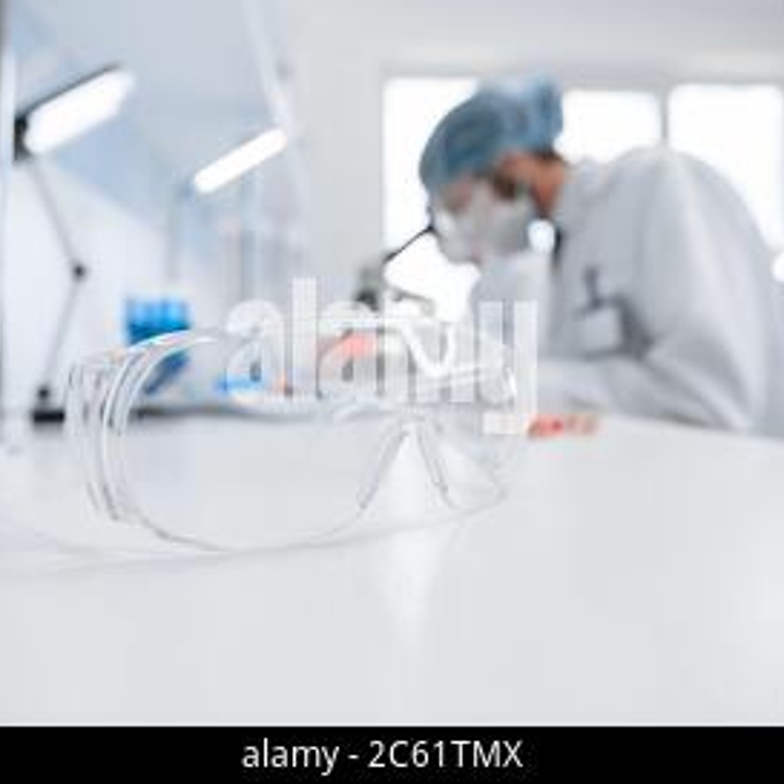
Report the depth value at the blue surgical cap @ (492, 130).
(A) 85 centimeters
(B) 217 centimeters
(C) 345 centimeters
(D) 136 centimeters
D
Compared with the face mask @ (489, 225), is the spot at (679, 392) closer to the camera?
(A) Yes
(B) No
A
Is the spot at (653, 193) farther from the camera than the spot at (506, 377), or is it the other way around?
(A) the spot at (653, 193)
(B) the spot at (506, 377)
A
